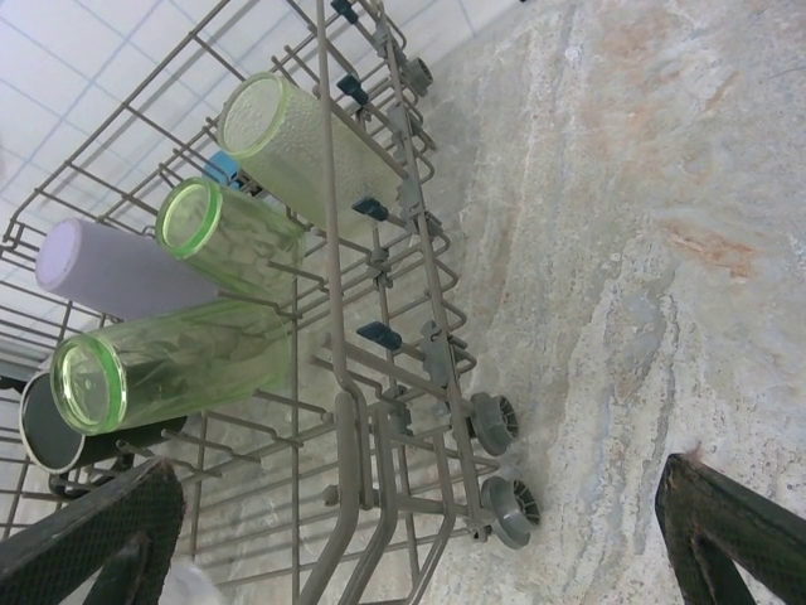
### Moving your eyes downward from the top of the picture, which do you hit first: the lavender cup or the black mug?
the lavender cup

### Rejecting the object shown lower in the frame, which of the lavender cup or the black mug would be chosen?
the lavender cup

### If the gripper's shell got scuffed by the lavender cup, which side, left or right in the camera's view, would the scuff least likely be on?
right

